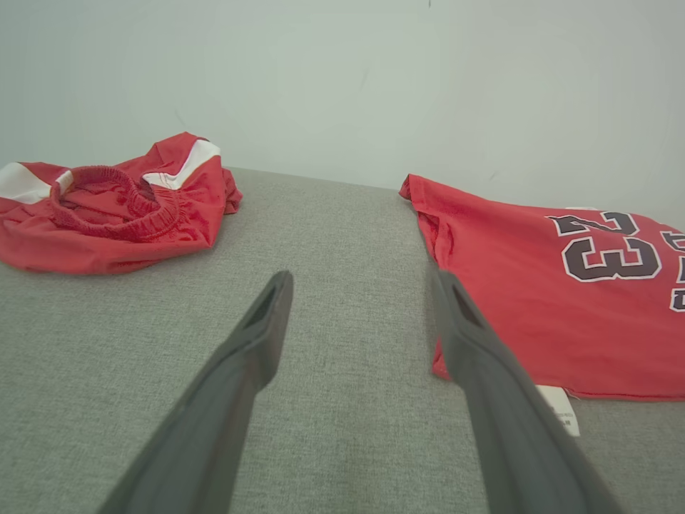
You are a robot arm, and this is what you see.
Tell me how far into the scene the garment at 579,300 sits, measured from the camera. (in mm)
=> 275
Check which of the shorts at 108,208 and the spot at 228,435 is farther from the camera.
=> shorts at 108,208
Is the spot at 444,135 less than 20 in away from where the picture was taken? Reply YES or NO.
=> NO
